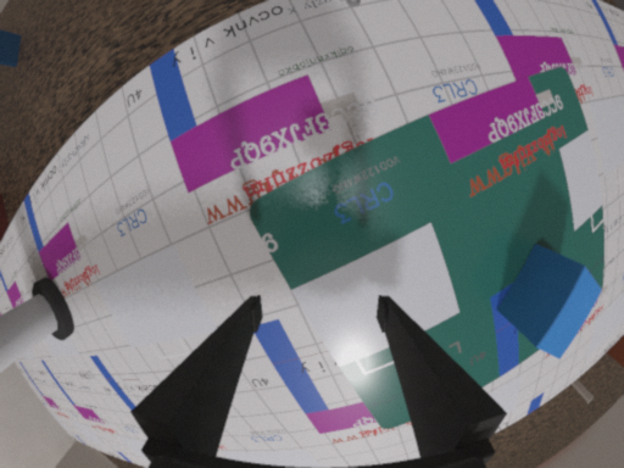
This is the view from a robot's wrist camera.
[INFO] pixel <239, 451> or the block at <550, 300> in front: block at <550, 300>
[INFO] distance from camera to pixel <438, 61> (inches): 5.6
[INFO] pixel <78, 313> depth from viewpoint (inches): 8.6
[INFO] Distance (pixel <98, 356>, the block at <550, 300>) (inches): 19.3
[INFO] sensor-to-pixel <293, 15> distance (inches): 5.5
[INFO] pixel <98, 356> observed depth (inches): 9.2
